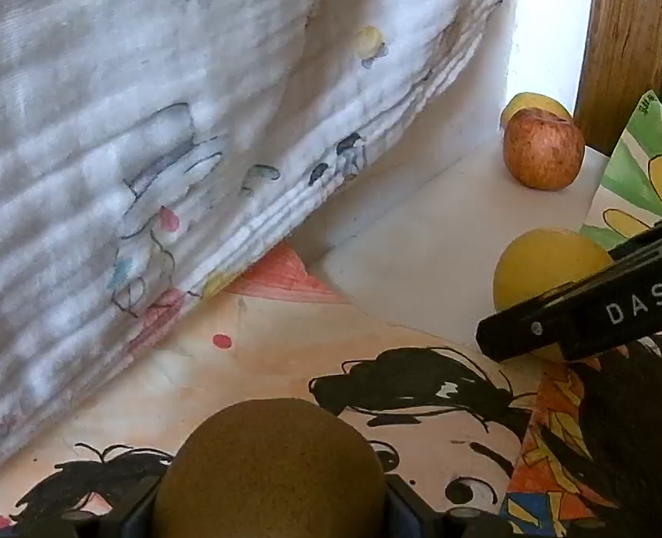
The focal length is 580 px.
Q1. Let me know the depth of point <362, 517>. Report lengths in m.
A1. 0.116 meters

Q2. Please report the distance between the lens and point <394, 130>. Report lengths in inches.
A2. 10.0 inches

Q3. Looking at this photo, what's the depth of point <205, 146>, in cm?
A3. 14.8 centimeters

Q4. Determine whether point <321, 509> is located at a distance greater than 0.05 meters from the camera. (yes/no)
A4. Yes

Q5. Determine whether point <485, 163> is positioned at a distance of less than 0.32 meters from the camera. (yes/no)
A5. No

